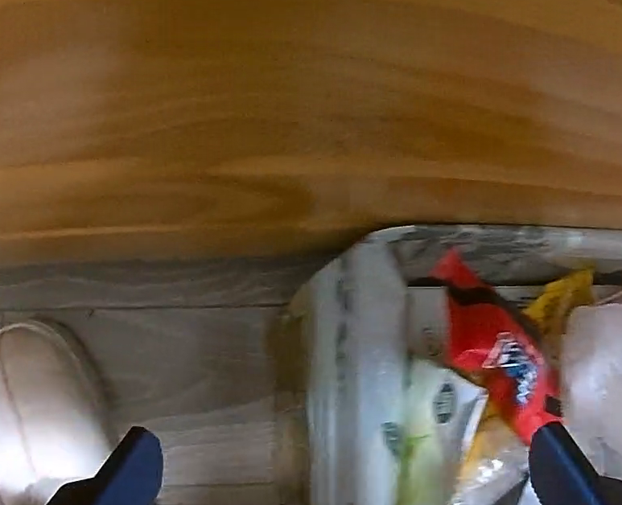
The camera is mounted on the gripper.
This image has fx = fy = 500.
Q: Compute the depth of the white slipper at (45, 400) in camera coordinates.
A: 11.5 in.
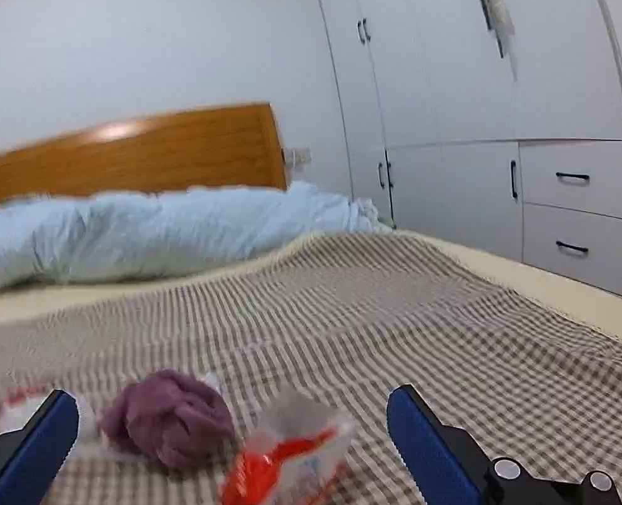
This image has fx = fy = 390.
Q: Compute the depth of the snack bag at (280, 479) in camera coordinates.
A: 7.1 in.
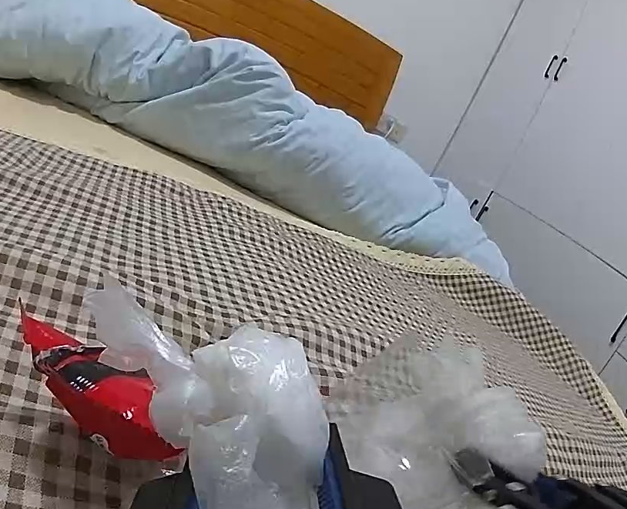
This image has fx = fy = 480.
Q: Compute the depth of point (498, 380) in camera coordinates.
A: 20.4 in.
